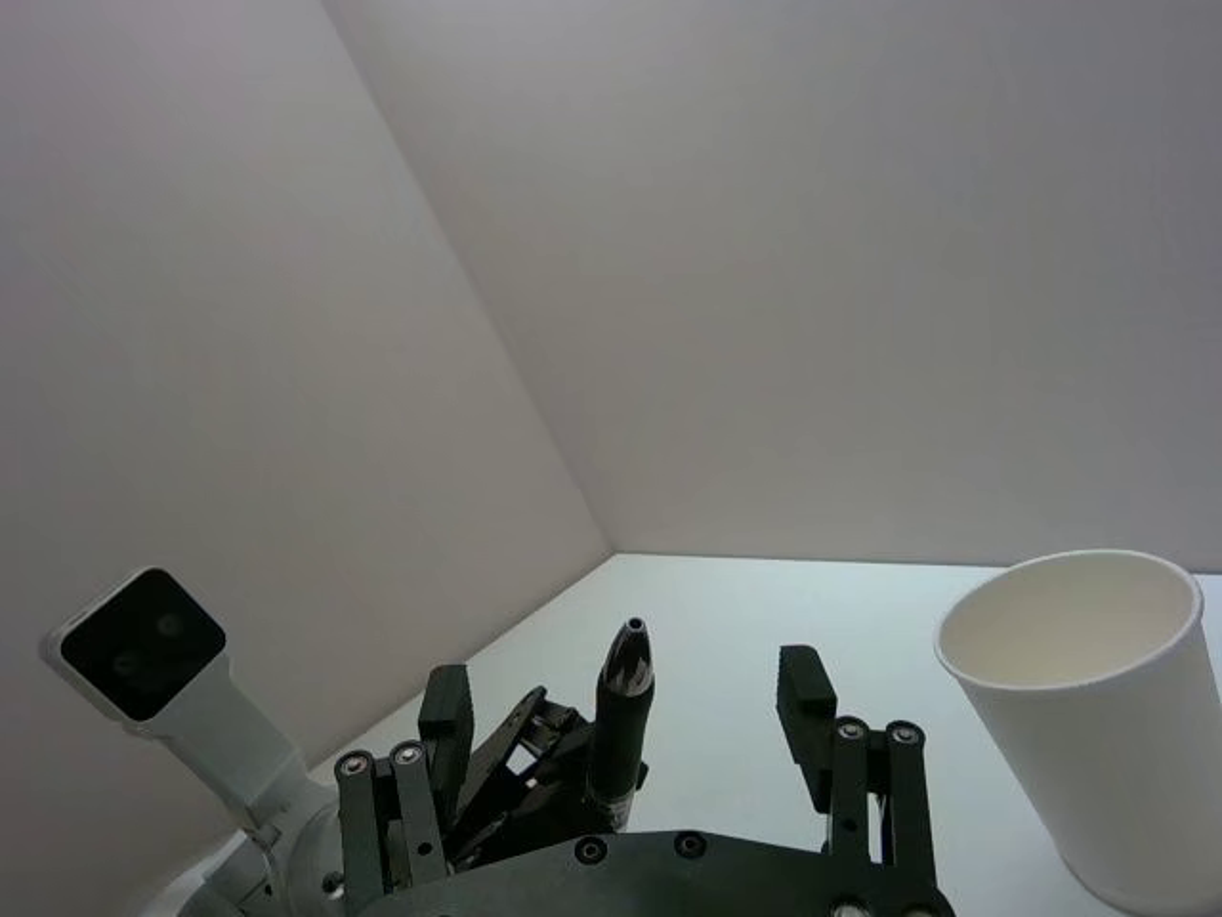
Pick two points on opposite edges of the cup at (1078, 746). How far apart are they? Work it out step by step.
Actual size ≈ 12.7 cm
Edge pixels: (1078, 551), (1078, 877)
Apparent size = 877 − 551 = 326 px
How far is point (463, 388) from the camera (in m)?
0.913
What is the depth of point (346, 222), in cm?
84.6
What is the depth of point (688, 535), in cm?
85.2
